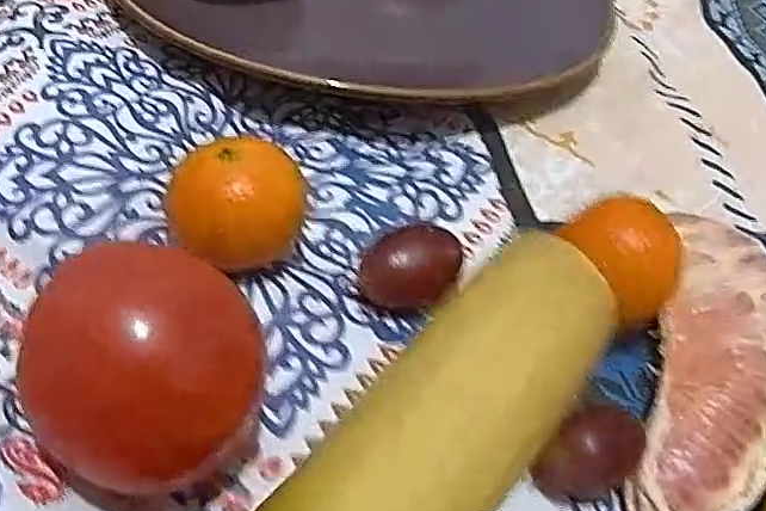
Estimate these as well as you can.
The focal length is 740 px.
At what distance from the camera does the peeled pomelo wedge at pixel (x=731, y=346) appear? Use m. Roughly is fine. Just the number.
0.17
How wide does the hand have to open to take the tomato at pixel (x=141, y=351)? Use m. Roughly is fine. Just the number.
0.04
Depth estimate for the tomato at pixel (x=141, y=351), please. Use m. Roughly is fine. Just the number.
0.12
